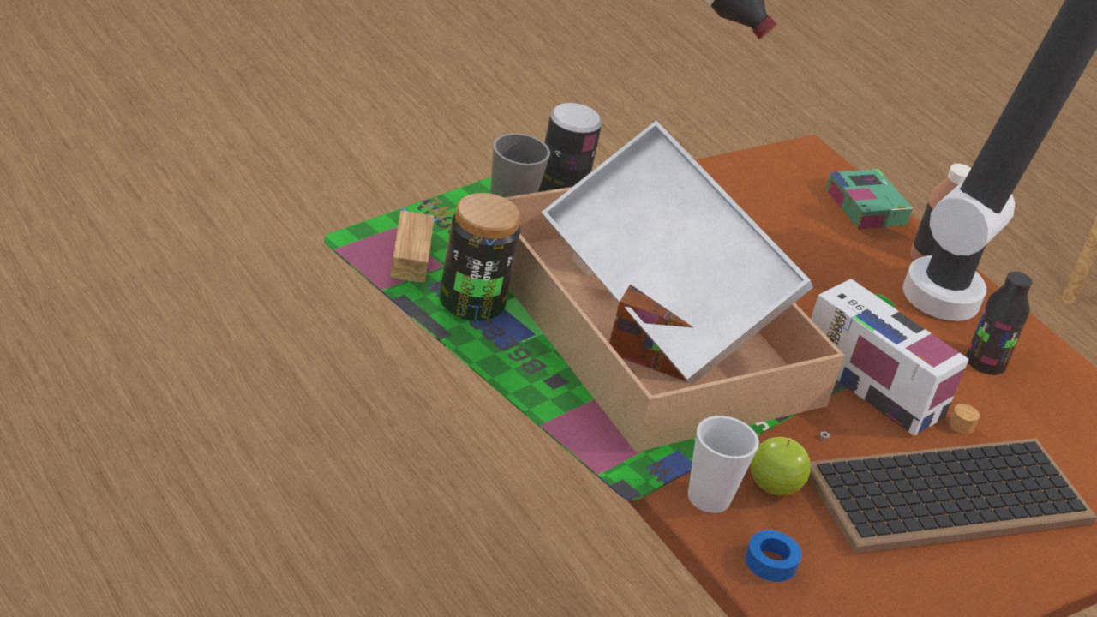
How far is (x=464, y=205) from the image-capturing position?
200.4 centimetres

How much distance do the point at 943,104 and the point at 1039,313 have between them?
81.0cm

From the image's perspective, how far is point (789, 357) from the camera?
2.084 metres

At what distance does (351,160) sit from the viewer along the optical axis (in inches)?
141.63

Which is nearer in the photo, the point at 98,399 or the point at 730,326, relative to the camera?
the point at 730,326

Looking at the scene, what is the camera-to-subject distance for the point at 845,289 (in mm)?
2082

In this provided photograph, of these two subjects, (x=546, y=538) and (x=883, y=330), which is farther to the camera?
(x=546, y=538)

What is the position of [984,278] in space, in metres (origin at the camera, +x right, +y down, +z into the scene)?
(0.567, -0.040, 2.322)

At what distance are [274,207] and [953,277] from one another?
1.594m

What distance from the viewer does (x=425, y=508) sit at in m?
2.834

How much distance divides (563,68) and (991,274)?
1.068 metres

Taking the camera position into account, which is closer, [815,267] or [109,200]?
[815,267]

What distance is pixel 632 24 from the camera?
4.281 meters

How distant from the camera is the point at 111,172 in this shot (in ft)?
11.221

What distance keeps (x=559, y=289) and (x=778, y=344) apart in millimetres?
281

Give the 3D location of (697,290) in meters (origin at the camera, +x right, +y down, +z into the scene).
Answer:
(0.167, -0.021, 2.005)

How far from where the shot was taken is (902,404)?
202.4 cm
